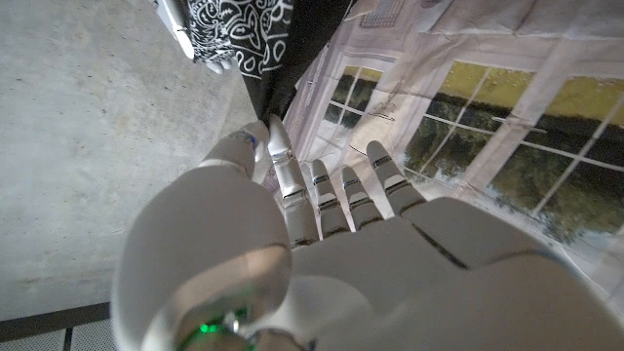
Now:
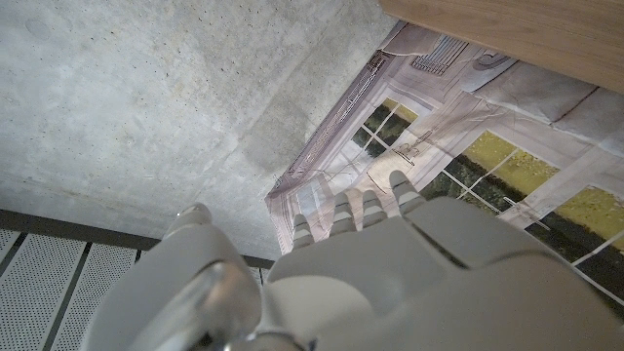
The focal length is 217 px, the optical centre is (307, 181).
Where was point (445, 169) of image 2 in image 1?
[426, 112]
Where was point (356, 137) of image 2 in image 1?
[328, 116]
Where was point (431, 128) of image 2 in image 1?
[399, 79]
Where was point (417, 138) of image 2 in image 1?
[389, 94]
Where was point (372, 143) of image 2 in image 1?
[346, 115]
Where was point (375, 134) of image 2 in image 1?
[346, 105]
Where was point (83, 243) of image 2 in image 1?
[61, 331]
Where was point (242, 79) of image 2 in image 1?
[191, 92]
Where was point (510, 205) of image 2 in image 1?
[500, 123]
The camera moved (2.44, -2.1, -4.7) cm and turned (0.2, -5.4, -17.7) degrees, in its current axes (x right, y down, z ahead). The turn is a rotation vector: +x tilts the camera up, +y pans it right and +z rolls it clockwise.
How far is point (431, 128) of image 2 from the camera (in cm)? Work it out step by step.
Same point in image 1: (399, 79)
Lens distortion: small, but non-square pixels can throw off triangulation
Depth by eye ≈ 62.7 cm
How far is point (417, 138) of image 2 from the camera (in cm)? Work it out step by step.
Same point in image 1: (389, 94)
Lens distortion: small, but non-square pixels can throw off triangulation
Depth by eye ≈ 64.0 cm
